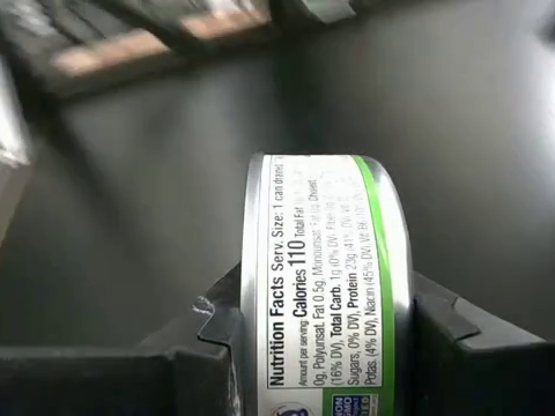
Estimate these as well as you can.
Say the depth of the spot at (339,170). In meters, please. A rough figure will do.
0.09 metres.
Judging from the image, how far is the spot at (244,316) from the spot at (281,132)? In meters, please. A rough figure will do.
0.31 metres.
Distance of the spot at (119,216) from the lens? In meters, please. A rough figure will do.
0.32 metres.
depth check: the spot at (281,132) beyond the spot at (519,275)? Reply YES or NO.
YES.
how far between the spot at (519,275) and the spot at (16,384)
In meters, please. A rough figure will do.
0.25 metres.
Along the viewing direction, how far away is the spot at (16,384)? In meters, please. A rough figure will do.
0.03 metres.
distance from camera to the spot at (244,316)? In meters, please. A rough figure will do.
0.07 metres.
